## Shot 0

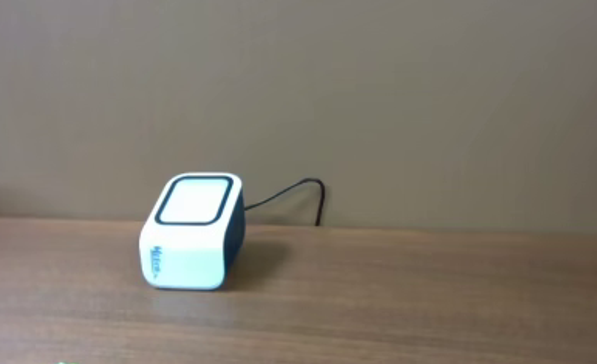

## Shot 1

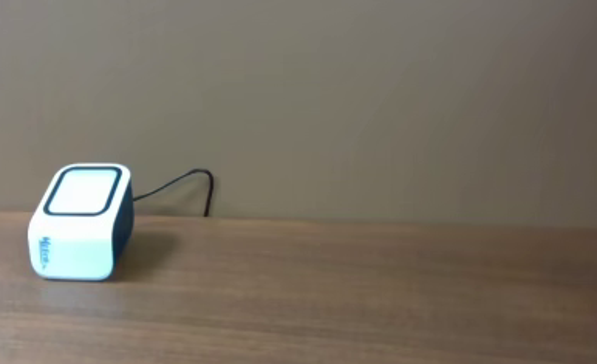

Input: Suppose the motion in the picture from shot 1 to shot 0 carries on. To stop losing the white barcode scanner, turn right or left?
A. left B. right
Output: B. right
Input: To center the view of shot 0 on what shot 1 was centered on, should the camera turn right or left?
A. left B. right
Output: B. right
